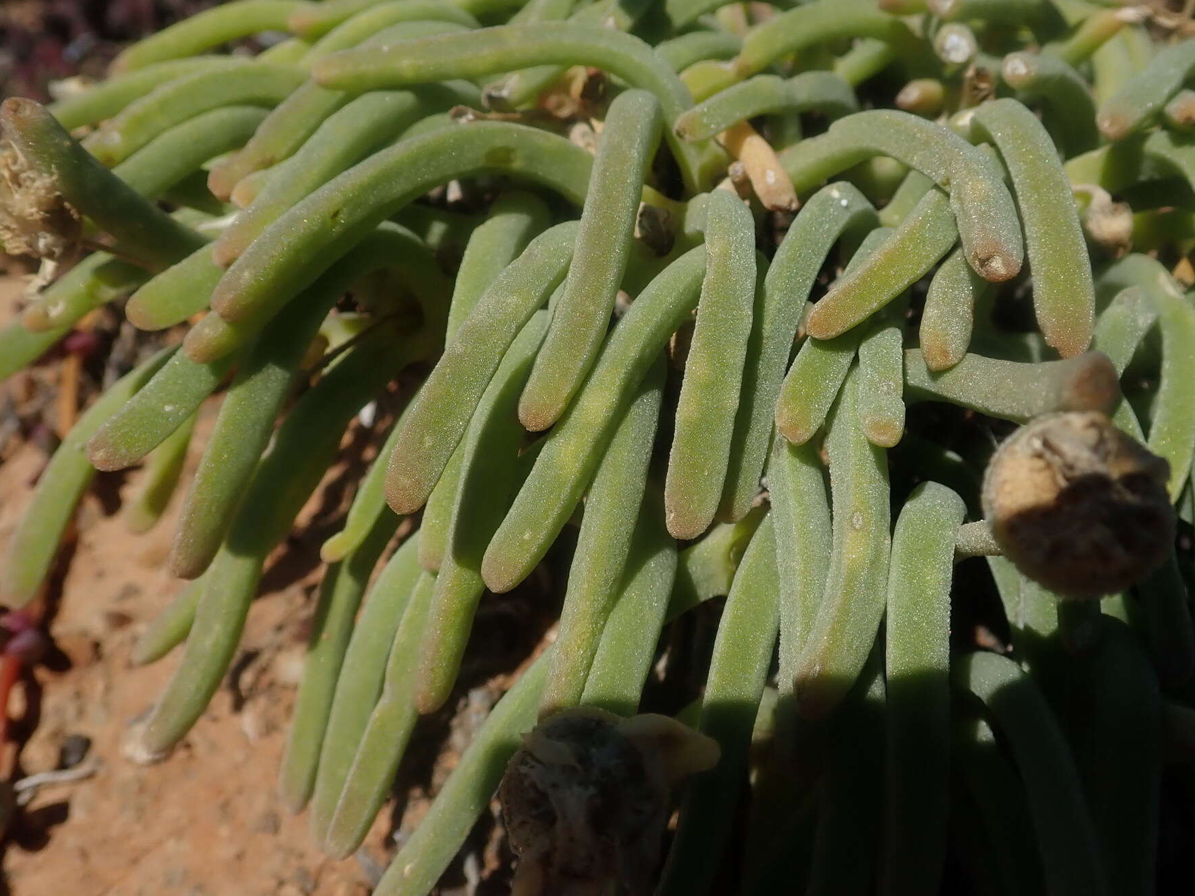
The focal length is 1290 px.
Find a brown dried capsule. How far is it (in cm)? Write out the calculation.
Location: (1078, 505)
Opposite edges: (1000, 446), (1159, 563)
Apparent size = √((1159 - 1000)² + (563 - 446)²) = 197 px
Physical size ≈ 1.1 cm
Distance from the camera = focal length × physical size / apparent size = 1290 × 1.1 / 197 = 7.2 cm
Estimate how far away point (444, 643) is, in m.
0.097
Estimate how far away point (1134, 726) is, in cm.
9.3
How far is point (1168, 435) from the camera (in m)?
0.104
